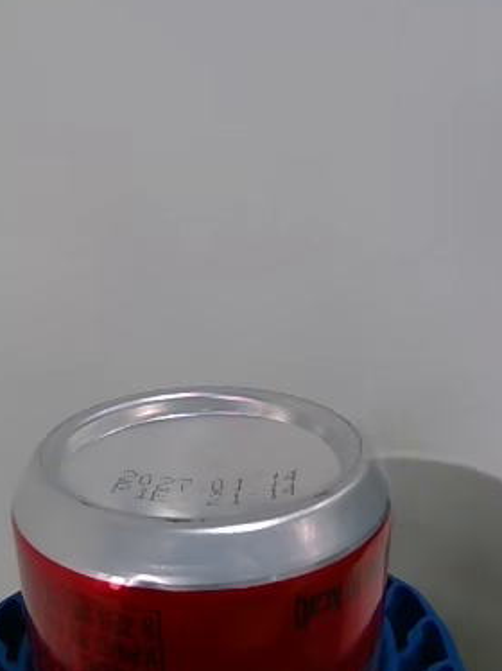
Need depth of pixel (214,273) from the camera. (in centimeters) No need to be exact. Answer in a sentence.
It's about 38 centimeters away.

Compared with pixel (293,171), is pixel (126,314) farther from the camera? Answer yes or no.
no

How far is pixel (269,243) from me, looking through this camera (centimeters)? No need to be exact. Tell me briefly.
Roughly 41 centimeters from the viewpoint.

